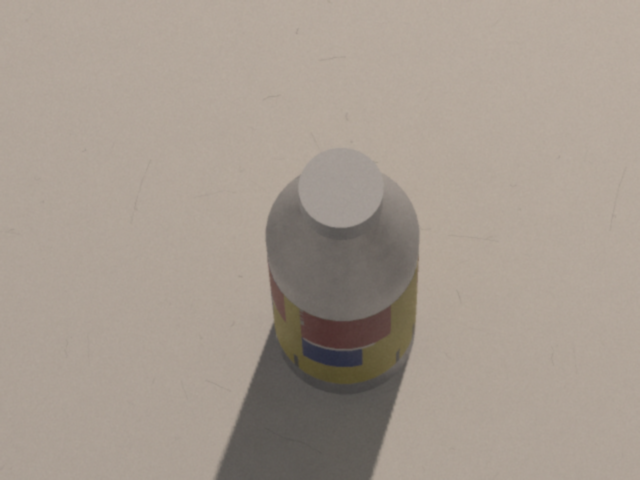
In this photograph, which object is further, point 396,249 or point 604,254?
point 604,254

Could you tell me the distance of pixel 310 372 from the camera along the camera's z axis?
1.126 meters

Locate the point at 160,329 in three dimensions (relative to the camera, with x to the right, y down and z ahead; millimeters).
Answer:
(-65, 36, 1153)

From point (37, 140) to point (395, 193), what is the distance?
0.204 metres

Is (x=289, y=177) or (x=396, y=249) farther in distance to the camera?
(x=289, y=177)

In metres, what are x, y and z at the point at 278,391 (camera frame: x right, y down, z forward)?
(-0.017, 0.061, 1.143)

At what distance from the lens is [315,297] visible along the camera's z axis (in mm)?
1036

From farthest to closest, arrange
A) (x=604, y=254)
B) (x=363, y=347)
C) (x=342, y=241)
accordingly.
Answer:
1. (x=604, y=254)
2. (x=363, y=347)
3. (x=342, y=241)

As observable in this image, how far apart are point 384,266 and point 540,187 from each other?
15.9cm

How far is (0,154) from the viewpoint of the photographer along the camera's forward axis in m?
1.179

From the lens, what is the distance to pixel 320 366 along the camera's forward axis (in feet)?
3.647

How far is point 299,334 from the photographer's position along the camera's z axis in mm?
1086

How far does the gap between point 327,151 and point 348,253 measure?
1.53 inches

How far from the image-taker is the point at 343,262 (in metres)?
1.020

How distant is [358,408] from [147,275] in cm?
10.3

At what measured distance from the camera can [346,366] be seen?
3.628 ft

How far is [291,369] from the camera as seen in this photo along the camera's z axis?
3.756ft

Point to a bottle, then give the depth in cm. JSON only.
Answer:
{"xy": [343, 273], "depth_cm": 102.4}
